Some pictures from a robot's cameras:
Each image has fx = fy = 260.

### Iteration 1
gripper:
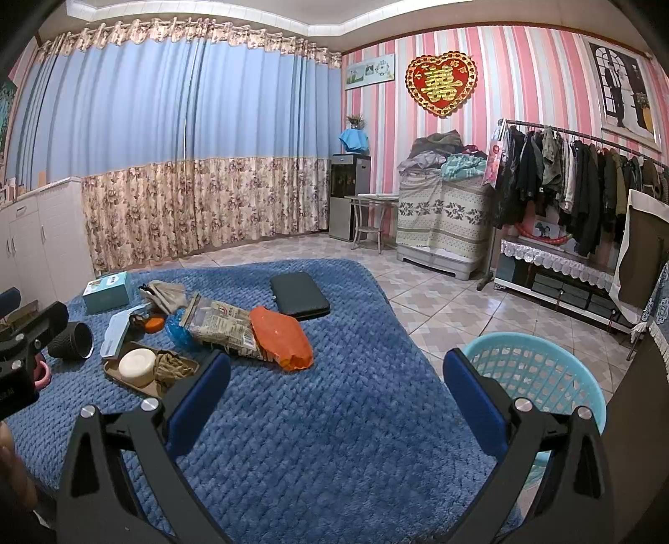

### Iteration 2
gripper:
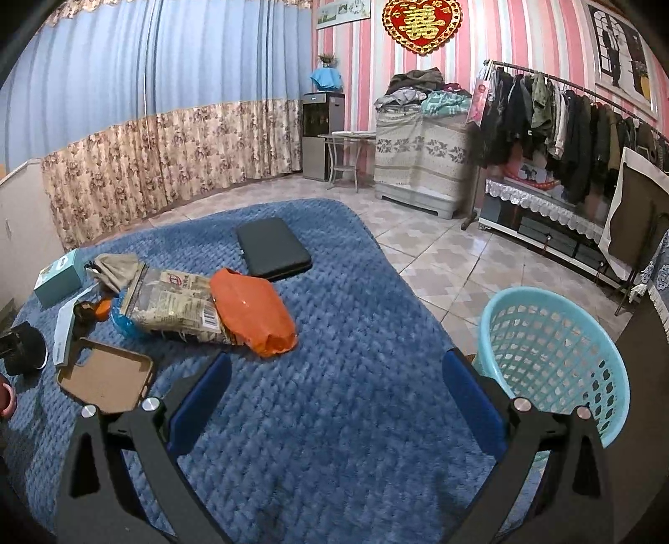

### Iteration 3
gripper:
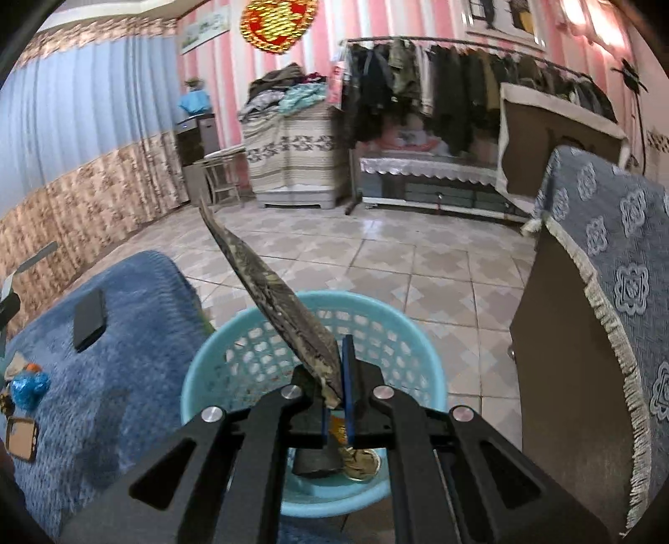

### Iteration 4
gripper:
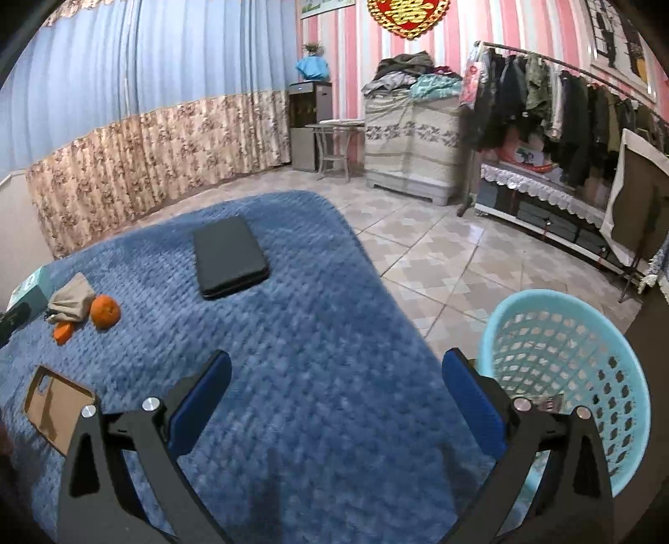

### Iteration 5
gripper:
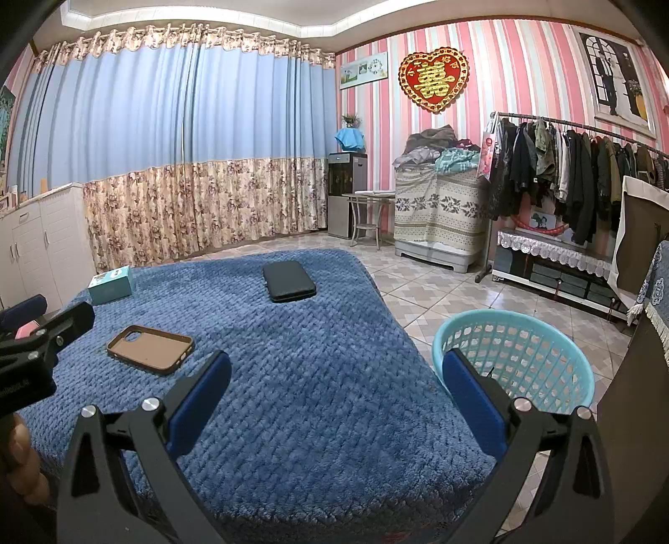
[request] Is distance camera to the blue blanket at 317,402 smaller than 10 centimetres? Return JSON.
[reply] {"estimate": false}
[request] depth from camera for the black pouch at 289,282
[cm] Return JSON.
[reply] {"estimate_cm": 47.7}
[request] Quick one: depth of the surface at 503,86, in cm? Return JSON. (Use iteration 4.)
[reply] {"estimate_cm": 102.9}
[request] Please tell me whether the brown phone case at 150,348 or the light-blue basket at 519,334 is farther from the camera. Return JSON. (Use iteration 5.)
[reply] {"estimate": "light-blue basket"}
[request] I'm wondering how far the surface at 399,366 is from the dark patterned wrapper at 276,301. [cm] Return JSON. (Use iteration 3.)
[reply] {"estimate_cm": 24.0}
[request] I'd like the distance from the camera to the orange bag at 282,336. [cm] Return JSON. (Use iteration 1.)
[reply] {"estimate_cm": 32.8}
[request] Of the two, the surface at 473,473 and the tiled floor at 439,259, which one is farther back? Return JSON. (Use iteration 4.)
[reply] {"estimate": "tiled floor at 439,259"}
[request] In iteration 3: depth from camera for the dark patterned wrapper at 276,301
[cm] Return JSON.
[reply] {"estimate_cm": 9.2}
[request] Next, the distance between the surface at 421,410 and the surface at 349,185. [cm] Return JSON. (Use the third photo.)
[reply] {"estimate_cm": 222.7}
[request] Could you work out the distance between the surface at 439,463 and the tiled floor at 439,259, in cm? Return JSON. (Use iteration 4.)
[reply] {"estimate_cm": 120.8}
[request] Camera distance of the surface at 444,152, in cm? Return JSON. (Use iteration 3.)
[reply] {"estimate_cm": 181.9}
